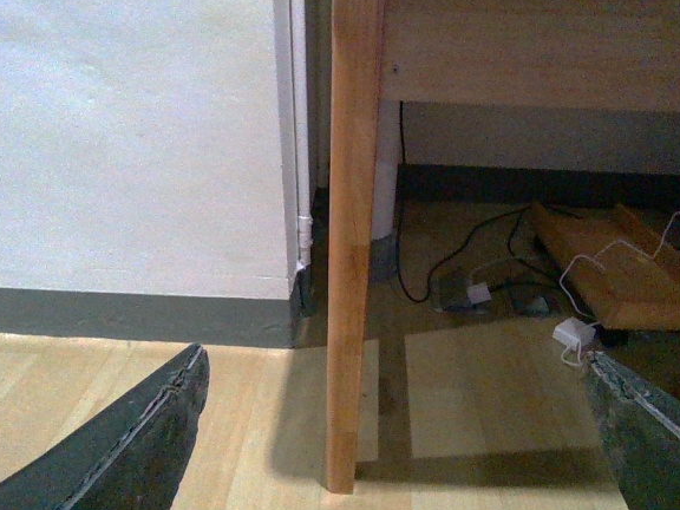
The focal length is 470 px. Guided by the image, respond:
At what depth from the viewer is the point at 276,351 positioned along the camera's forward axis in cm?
90.8

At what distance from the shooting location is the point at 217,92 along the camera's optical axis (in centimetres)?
66.2

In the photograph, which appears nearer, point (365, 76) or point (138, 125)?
point (365, 76)

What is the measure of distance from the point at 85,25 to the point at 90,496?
71.5 cm

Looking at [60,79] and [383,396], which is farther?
[383,396]

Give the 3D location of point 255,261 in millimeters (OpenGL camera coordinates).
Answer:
(-141, -11, -794)

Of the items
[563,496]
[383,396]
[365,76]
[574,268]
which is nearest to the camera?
[365,76]

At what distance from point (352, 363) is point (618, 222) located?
89.4cm

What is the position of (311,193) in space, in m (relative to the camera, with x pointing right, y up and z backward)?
(-0.052, 0.113, -0.867)

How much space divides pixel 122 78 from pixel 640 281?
96.6 cm

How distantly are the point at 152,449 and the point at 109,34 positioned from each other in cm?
69.1

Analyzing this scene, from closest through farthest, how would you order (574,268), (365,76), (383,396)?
(365,76) → (383,396) → (574,268)

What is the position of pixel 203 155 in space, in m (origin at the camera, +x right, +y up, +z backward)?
(-0.202, 0.147, -0.706)

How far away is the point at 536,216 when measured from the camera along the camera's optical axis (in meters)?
1.190

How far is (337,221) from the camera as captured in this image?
0.427 m

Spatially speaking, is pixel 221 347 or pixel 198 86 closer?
pixel 198 86

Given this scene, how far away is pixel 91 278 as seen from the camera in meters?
0.817

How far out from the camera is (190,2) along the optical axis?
60.7 cm

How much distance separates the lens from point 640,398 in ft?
0.268

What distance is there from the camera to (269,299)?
834mm

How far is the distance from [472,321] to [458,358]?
0.127 m

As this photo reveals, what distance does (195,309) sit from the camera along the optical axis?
2.785ft

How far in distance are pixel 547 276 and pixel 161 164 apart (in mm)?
903
